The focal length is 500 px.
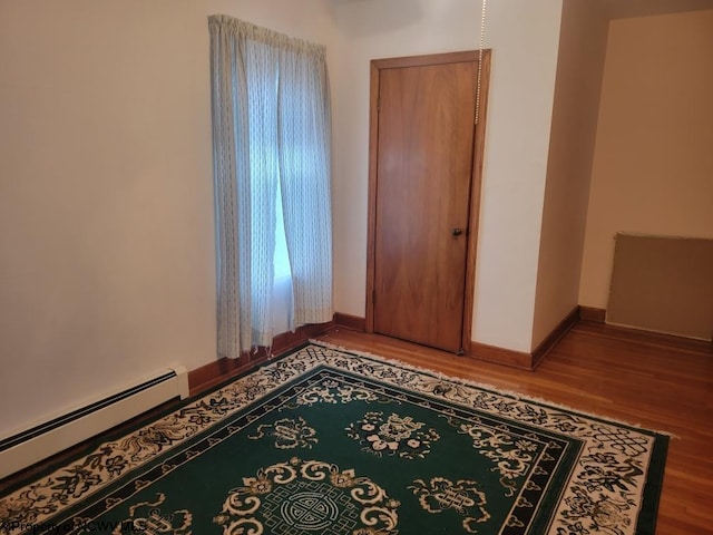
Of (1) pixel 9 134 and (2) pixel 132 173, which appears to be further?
(2) pixel 132 173

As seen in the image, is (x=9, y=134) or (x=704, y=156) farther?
(x=704, y=156)

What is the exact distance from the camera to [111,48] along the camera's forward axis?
2.35 meters

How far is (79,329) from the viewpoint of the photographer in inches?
93.9

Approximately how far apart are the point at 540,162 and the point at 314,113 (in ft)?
5.12

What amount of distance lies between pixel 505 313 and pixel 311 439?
169 cm

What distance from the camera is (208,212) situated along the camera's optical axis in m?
2.95

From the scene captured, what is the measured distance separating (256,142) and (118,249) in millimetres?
1077

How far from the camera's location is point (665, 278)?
4.19m

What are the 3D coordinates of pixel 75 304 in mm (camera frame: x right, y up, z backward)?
(-1331, -177, -2348)

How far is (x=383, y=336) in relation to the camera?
13.3ft

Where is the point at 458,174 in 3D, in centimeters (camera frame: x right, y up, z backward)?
(72, 65, -349)

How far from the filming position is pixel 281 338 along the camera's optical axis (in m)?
3.68

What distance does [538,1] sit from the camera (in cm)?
303

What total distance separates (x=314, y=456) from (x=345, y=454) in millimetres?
150

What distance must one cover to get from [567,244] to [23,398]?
373cm

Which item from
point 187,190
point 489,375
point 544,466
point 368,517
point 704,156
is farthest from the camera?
point 704,156

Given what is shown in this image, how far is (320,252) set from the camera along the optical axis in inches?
148

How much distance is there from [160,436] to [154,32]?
2044 mm

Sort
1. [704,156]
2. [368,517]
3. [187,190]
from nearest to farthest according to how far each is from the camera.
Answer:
[368,517]
[187,190]
[704,156]

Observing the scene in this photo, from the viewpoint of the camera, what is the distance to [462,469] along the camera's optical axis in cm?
229

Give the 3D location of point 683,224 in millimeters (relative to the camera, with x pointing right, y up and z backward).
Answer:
(2715, 356, -4121)

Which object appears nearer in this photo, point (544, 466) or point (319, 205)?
point (544, 466)
